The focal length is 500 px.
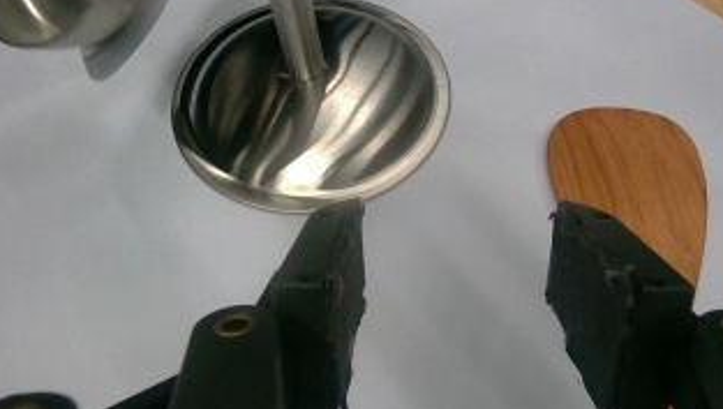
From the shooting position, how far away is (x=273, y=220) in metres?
0.243

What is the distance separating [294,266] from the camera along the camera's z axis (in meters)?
0.080

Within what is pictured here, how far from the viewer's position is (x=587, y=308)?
0.080 m

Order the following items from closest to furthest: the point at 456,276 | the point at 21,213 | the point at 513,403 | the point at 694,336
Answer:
the point at 694,336 → the point at 513,403 → the point at 456,276 → the point at 21,213

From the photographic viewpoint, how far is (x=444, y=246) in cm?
22.9

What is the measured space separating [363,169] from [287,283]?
174 millimetres

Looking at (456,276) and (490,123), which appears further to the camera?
(490,123)

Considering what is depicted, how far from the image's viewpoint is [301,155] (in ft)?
0.827

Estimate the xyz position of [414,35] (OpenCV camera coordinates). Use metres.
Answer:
(0.031, -0.096, 0.286)

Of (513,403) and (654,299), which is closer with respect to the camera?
(654,299)

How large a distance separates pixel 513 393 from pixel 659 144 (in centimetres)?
14.3

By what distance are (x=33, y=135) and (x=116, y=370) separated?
14.0 centimetres

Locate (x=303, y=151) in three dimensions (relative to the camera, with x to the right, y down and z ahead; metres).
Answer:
(-0.028, -0.026, 0.253)

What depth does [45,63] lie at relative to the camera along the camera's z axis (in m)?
0.302

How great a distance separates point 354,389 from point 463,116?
0.483ft

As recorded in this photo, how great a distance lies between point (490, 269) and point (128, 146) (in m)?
0.193

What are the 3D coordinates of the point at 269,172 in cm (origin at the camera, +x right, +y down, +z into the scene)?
(-4.4, -1.6, 25.0)

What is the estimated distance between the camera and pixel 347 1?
302 millimetres

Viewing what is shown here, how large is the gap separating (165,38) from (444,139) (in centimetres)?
17.6

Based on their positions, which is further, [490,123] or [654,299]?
[490,123]

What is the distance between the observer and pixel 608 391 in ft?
0.240

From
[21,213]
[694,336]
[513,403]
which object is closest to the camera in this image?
[694,336]

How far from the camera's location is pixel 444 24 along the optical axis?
0.971 feet
